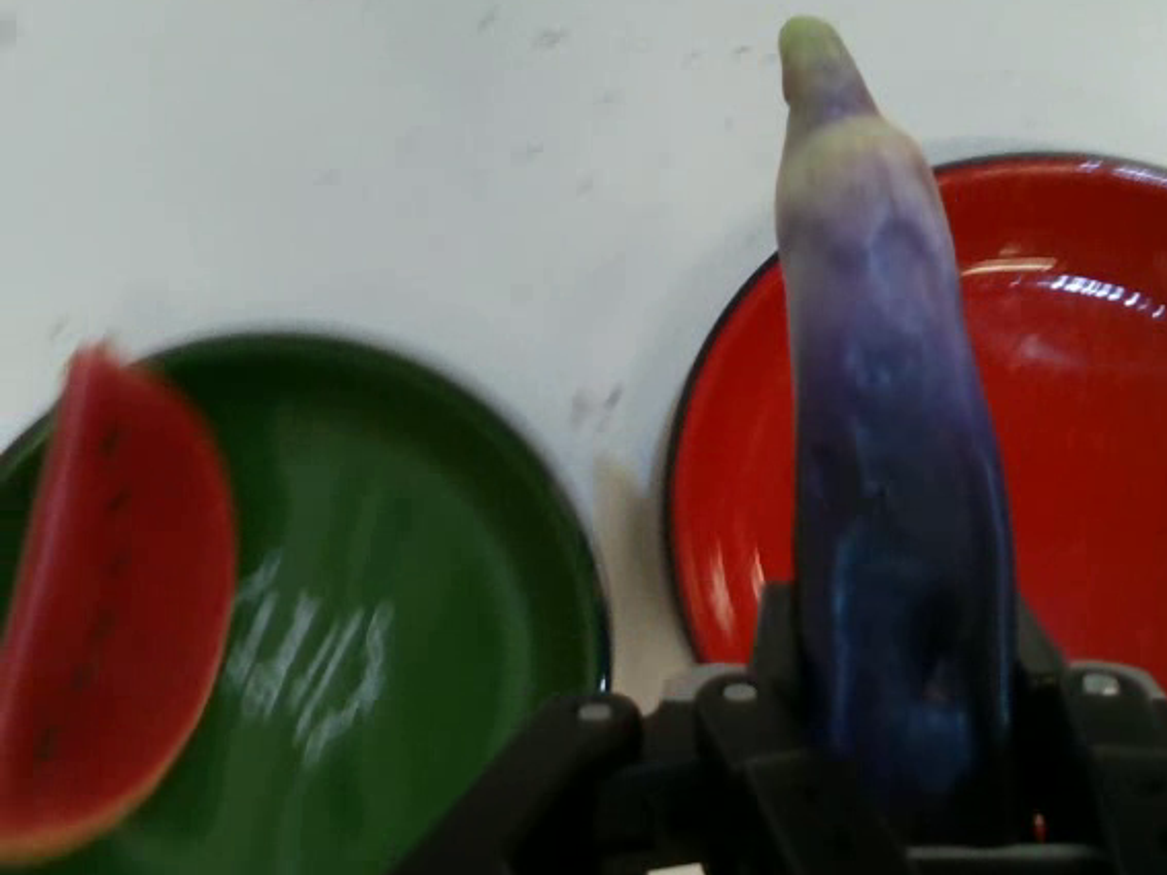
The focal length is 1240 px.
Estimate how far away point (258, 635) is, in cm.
40.9
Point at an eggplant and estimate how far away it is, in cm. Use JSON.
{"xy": [892, 453], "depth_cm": 14.8}
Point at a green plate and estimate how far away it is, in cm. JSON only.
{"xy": [412, 618], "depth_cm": 40.6}
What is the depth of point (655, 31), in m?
0.469
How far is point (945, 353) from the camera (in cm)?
15.2
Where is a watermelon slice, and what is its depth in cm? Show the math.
Position in the image: (103, 618)
Endpoints: (69, 850), (167, 383)
Span in pixels = sqrt((167 - 69)**2 + (850 - 383)**2) = 477 px
Actual span ~ 13.9 cm
Distance = focal length * actual span / span in pixels = 1240 * 13.9 / 477 = 36.1 cm
